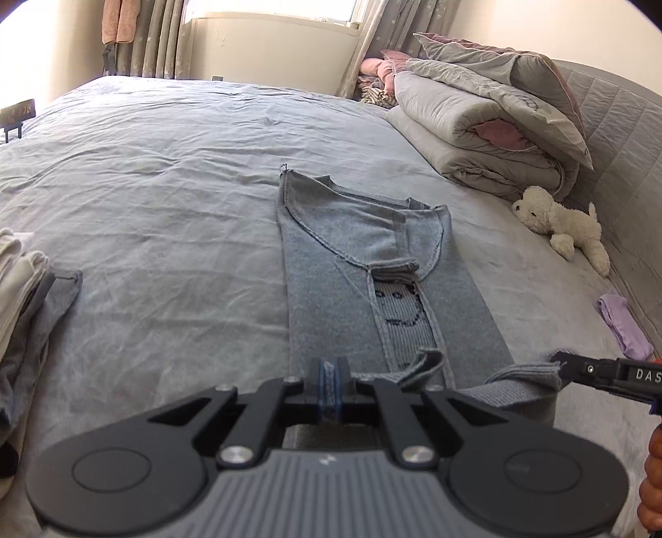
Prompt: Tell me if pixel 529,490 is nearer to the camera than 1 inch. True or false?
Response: false

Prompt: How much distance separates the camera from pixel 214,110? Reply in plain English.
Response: Pixel 214,110 is at a depth of 29.7 inches.

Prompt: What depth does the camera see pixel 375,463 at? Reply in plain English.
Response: The distance from the camera to pixel 375,463 is 2.2 inches.

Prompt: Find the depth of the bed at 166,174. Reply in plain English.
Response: The image puts the bed at 166,174 at a depth of 16.6 inches.

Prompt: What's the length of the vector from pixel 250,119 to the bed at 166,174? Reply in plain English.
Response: The distance separating pixel 250,119 and the bed at 166,174 is roughly 16.0 inches.

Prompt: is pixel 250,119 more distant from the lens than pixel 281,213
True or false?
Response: true

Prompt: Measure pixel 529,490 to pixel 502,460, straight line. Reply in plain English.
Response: The segment joining pixel 529,490 and pixel 502,460 has a length of 0.4 inches.

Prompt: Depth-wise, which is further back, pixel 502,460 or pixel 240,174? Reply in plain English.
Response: Between pixel 502,460 and pixel 240,174, the more distant from the lens is pixel 240,174.

